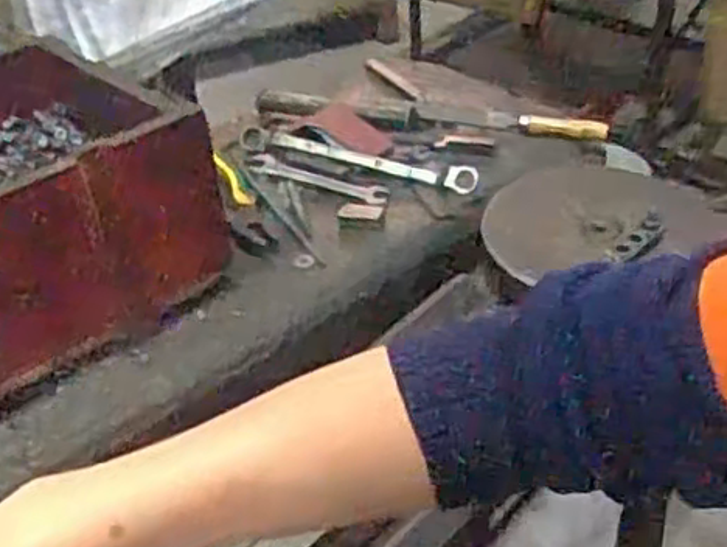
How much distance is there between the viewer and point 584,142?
3.040 ft

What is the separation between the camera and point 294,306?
80.7 cm

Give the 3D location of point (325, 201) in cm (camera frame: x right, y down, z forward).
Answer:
(-3.6, -6.7, 91.0)

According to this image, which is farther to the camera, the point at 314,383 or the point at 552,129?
the point at 552,129

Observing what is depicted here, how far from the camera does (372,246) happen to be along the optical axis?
0.849m

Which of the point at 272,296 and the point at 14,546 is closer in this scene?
the point at 14,546

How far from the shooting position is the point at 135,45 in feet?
3.191

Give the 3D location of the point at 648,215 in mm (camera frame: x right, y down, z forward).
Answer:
(230, -47, 779)

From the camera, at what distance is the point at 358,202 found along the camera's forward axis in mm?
899

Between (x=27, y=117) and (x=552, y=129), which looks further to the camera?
(x=552, y=129)

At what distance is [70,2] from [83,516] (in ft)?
2.192

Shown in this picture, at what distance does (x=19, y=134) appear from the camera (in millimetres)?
806

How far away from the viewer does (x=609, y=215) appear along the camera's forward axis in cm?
78.9

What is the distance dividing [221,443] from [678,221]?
0.500 meters

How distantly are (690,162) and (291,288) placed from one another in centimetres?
38.9

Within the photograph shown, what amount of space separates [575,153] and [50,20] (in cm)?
50.8

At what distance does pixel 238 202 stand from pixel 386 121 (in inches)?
7.50

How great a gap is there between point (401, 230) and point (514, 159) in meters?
0.140

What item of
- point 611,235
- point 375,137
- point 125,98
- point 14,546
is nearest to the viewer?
point 14,546

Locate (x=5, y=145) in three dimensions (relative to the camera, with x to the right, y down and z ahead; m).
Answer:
(-0.289, -0.103, 0.792)

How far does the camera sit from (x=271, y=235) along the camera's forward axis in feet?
2.809

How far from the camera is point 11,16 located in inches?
35.69

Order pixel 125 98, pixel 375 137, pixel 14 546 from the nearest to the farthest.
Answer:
1. pixel 14 546
2. pixel 125 98
3. pixel 375 137
